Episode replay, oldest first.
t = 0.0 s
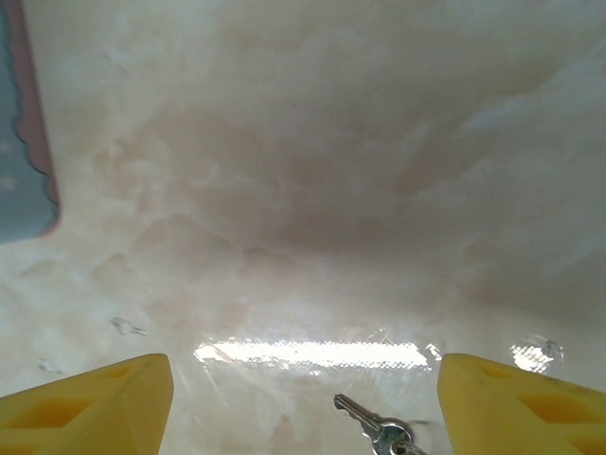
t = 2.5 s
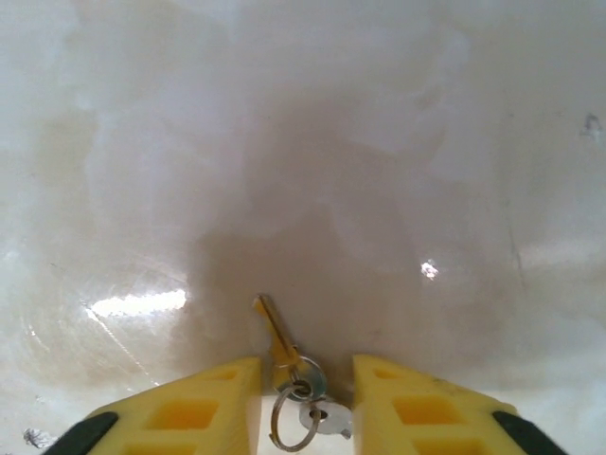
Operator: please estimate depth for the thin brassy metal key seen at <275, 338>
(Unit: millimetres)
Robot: 85 millimetres
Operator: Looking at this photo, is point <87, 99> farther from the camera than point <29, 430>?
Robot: no
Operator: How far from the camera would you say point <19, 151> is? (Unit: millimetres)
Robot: 72 millimetres
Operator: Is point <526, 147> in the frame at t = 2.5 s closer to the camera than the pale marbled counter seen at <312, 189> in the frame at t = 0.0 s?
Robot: yes
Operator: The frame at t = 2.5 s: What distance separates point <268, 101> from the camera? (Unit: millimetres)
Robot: 69 millimetres
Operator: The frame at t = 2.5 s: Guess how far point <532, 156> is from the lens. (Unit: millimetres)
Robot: 73 millimetres
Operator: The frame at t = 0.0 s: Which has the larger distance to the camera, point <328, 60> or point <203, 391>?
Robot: point <203, 391>
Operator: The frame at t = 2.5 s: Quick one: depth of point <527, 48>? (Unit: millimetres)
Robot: 66 millimetres
